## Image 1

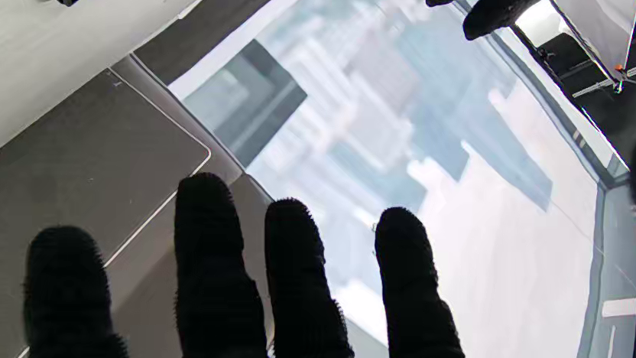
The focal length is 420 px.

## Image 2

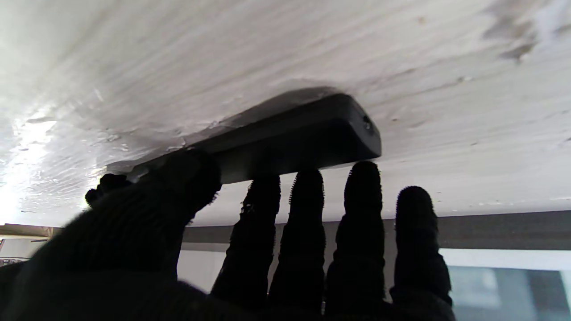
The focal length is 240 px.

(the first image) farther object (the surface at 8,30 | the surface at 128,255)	The surface at 128,255.
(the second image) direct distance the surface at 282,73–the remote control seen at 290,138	23 millimetres.
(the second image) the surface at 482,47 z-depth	62 millimetres.
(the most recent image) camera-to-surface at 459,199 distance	258 millimetres.
